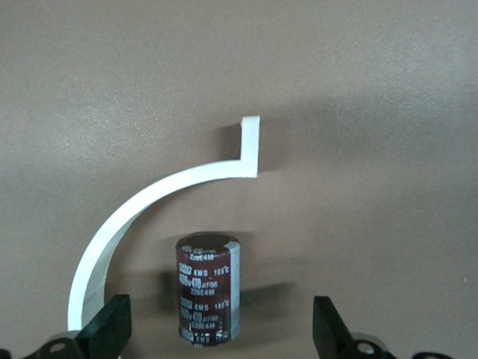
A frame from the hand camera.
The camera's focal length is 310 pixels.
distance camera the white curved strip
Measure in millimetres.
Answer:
The depth is 139 millimetres.
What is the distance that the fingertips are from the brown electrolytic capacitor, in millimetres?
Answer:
That's about 36 millimetres.
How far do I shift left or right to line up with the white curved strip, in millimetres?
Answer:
Around 42 millimetres to the left.
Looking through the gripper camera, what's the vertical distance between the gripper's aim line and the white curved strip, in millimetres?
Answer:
Should be 50 millimetres up.
